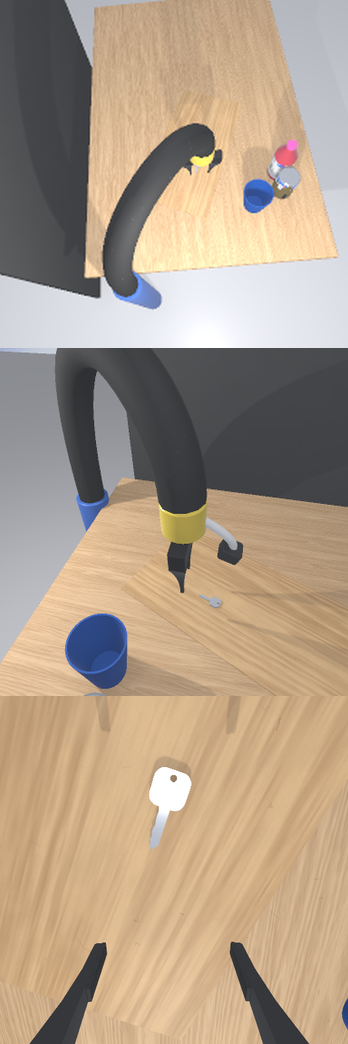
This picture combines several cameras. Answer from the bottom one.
So how far away from us is the key at 166,798 in this picture, in centimeters? Reply in plain English. -> The distance between the lens and the key at 166,798 is 14.2 cm.
the depth at the spot at 127,789, in centimeters? Reply in plain English. -> The camera sees the spot at 127,789 at a depth of 14.4 cm.
please estimate depth for the spot at 119,735
Report lengths in centimeters. Reply in plain English. -> The spot at 119,735 appears at a camera distance of 13.4 cm.
